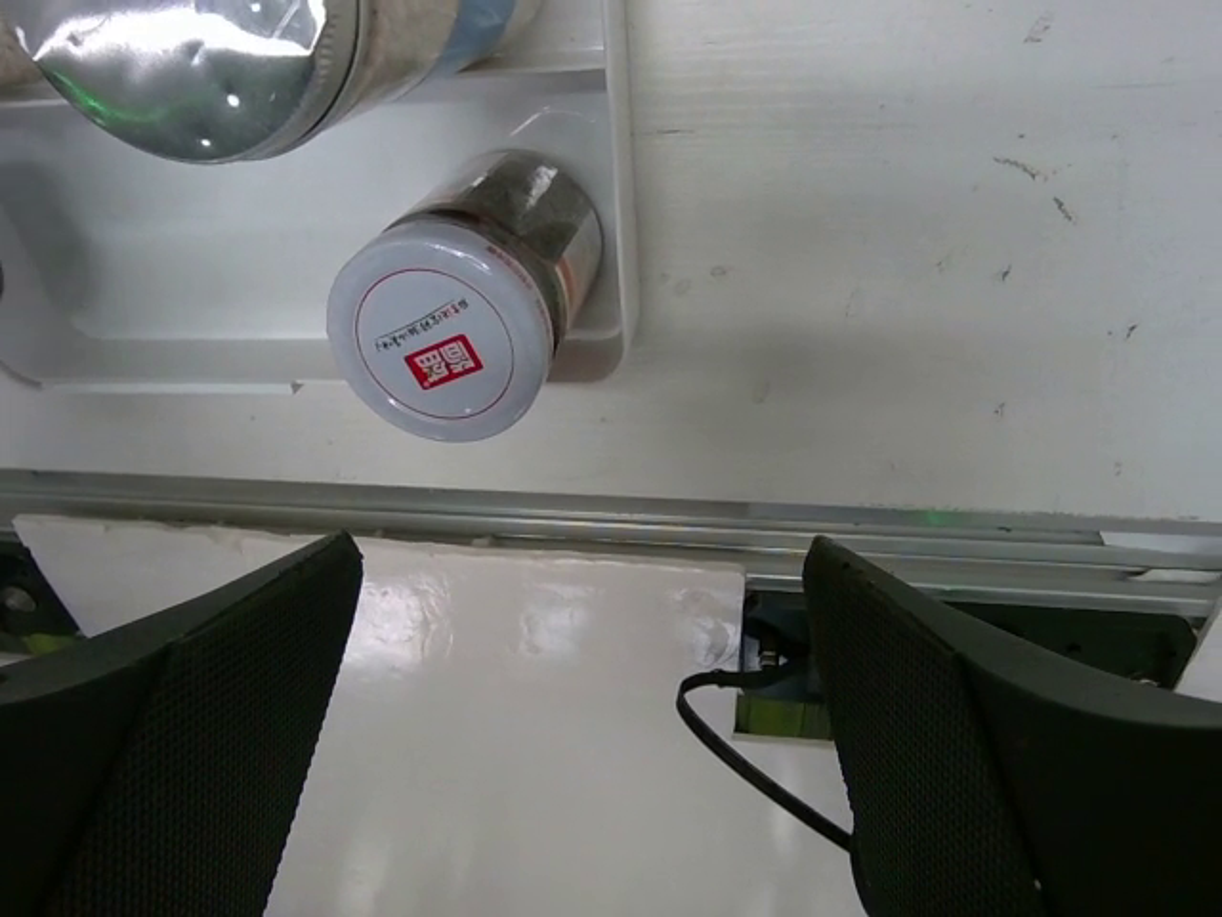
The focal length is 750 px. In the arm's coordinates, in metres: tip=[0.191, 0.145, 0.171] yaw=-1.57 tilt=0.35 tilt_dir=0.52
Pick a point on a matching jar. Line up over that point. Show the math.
Matching jar: pixel (455, 323)
Where the gripper would land: (673, 279)
Offset right in the image ≈ -0.046 m
Offset up in the image ≈ 0.021 m, after correcting for the viewing angle (in raw pixels, the point is below the landing spot)
Image right, in the arm's axes = (cos(yaw), sin(yaw)) = (cos(-1.57), sin(-1.57)) = (0.001, -1.000)
Image up, in the arm's axes = (-sin(yaw), cos(yaw)) = (1.000, 0.001)
Move = offset right × image right + offset up × image up = -0.046 × (0.001, -1.000) + 0.021 × (1.000, 0.001) = (0.021, 0.046) m
Target = tip + move = (0.191, 0.145) + (0.021, 0.046) = (0.212, 0.191) m
Length of the move = √(0.021² + 0.046²) = 0.051 m
Lined up to begin with (within 0.02 m)? 0.051 ≥ 0.02, so no
